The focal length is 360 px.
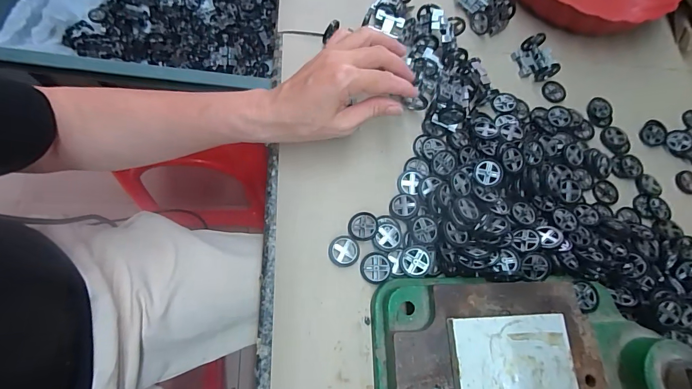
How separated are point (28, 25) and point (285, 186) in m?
0.538

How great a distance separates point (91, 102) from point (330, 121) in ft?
0.674

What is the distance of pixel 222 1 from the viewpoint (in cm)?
64.9

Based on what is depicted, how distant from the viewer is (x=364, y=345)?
0.309 meters

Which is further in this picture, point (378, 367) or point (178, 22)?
point (178, 22)

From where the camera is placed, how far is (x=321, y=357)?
300 mm

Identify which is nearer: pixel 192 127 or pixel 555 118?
pixel 192 127

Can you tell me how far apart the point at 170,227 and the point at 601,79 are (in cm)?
56.0

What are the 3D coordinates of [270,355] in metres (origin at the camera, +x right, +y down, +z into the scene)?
(-0.062, 0.132, 0.297)

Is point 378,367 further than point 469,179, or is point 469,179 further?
point 469,179

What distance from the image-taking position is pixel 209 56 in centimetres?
59.9

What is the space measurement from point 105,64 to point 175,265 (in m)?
0.253

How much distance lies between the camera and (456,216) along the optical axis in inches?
13.07

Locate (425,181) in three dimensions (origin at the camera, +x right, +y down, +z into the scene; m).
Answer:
(0.078, -0.013, 0.355)

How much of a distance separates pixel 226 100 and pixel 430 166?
20.3 cm

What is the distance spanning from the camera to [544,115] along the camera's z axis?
1.330 ft

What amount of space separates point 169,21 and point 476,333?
0.660 meters

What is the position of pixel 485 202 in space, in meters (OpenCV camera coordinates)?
(0.134, 0.008, 0.347)

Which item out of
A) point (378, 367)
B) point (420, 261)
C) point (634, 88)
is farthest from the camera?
point (634, 88)

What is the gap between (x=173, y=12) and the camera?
2.040 ft

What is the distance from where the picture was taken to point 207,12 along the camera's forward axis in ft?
2.167

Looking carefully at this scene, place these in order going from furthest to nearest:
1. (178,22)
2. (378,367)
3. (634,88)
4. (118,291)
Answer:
(178,22) → (634,88) → (118,291) → (378,367)

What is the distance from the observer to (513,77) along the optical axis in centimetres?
43.5
